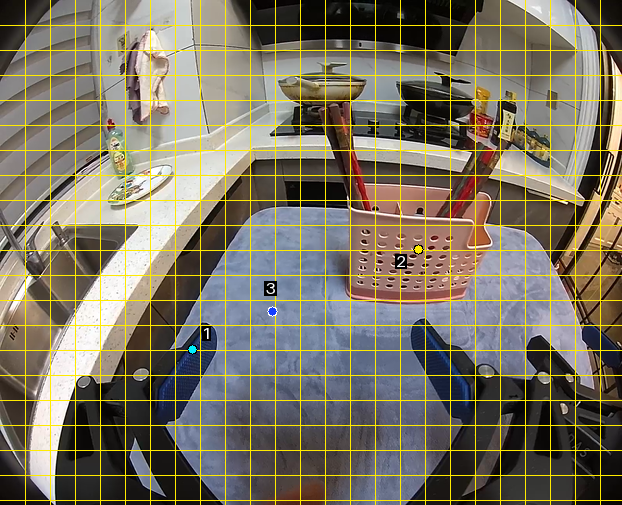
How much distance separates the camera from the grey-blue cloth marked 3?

The depth at the grey-blue cloth marked 3 is 317 millimetres.

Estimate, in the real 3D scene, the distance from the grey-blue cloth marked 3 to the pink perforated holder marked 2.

In the real scene, the grey-blue cloth marked 3 and the pink perforated holder marked 2 are separated by 203 millimetres, point to point.

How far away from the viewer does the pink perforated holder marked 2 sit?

The distance from the camera to the pink perforated holder marked 2 is 243 millimetres.

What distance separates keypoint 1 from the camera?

The z-distance from the camera to keypoint 1 is 86 millimetres.

